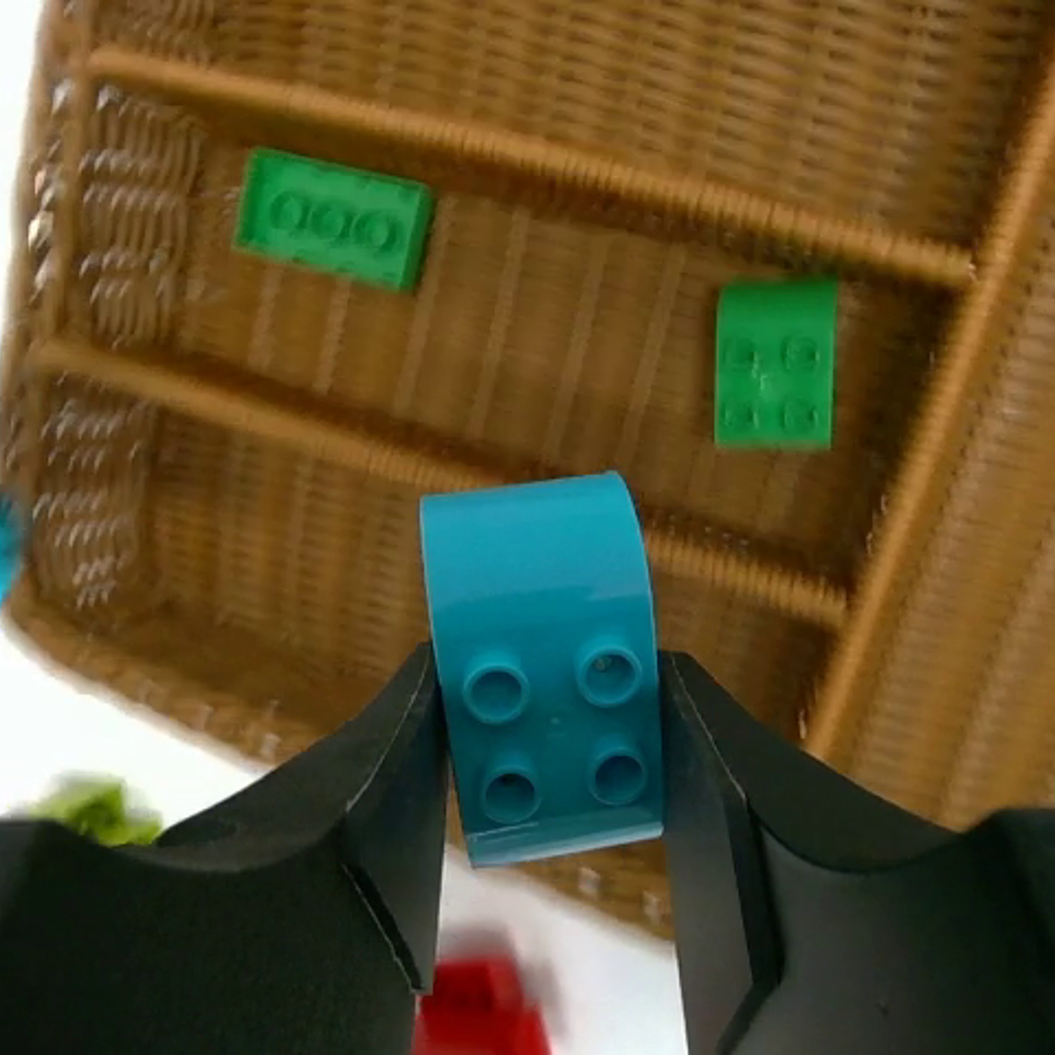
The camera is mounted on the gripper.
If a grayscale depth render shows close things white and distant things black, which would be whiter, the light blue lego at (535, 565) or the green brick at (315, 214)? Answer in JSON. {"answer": "the light blue lego"}
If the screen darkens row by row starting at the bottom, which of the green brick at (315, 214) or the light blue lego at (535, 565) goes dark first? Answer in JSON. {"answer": "the light blue lego"}
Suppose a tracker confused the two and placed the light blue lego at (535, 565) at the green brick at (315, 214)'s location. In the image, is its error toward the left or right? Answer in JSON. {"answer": "left"}
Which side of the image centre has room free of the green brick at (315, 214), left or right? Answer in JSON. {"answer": "right"}
